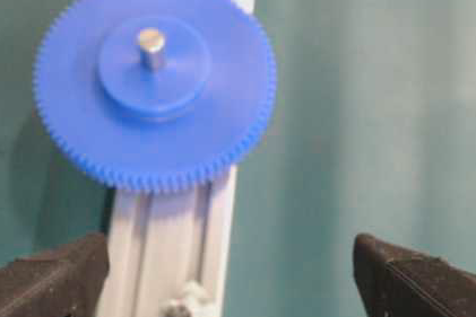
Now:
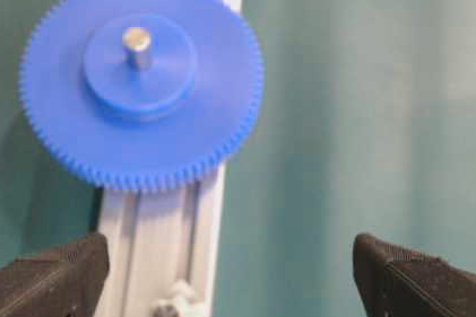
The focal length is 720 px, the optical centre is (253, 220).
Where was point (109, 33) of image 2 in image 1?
[123, 34]
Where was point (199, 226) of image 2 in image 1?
[211, 226]
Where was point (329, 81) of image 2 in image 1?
[340, 84]
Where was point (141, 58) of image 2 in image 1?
[155, 58]
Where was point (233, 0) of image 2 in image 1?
[246, 2]
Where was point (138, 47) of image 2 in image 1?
[152, 48]
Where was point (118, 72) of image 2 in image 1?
[131, 73]
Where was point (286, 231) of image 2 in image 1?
[296, 233]
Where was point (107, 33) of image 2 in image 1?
[122, 34]
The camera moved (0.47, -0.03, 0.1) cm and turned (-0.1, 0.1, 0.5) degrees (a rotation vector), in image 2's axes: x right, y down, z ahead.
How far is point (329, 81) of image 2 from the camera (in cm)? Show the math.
Same point in image 1: (340, 84)
Lens distortion: small
Corrected for the turn = (340, 84) rotated by (0.1, -0.1, -0.5) degrees = (338, 82)
Parallax in x = 338 - 329 = 9 px, too small to triangulate
Depth ≈ 42.6 cm
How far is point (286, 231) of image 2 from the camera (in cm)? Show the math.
Same point in image 1: (296, 233)
Lens distortion: small
Corrected for the turn = (296, 233) rotated by (0.1, -0.1, -0.5) degrees = (295, 231)
Parallax in x = 295 - 286 = 9 px, too small to triangulate
Depth ≈ 39.3 cm
